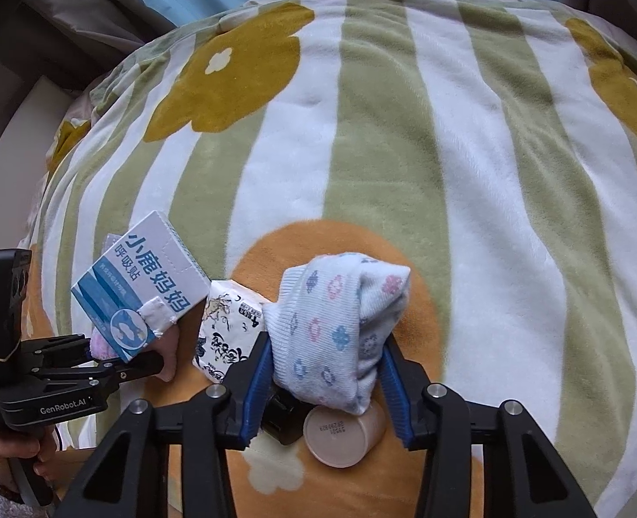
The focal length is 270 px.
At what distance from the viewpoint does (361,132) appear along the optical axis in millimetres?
168

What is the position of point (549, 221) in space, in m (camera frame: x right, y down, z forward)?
(0.145, -0.026, 0.121)

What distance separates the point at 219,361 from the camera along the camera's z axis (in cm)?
14.2

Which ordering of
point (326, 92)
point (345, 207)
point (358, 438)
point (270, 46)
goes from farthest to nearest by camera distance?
point (270, 46) → point (326, 92) → point (345, 207) → point (358, 438)

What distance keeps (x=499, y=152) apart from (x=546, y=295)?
0.327 ft

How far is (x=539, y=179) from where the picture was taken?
0.130 meters

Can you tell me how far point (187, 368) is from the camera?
6.63 inches

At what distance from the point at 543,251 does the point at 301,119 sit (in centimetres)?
18.9

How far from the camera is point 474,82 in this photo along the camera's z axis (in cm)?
16.3

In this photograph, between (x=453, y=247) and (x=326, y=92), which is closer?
(x=453, y=247)

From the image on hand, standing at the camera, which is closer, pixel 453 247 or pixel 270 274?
pixel 453 247

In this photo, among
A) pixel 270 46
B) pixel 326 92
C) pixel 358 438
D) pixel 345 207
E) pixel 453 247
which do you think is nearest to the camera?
pixel 358 438

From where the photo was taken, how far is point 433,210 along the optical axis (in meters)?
0.139

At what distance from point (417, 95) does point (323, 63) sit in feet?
0.326

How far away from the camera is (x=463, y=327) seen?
115 mm

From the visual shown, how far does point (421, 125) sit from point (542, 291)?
12.8 centimetres

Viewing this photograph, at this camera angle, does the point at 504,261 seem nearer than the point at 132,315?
Yes

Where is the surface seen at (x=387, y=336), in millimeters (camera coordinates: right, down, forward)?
(27, 31, 101)

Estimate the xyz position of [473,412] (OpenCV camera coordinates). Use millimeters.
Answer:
(49, 48, 64)

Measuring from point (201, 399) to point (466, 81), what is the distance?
0.270 m

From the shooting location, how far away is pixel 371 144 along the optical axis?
163 millimetres

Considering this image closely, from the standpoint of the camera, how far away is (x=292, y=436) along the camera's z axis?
0.122 m

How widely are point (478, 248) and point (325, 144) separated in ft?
0.393
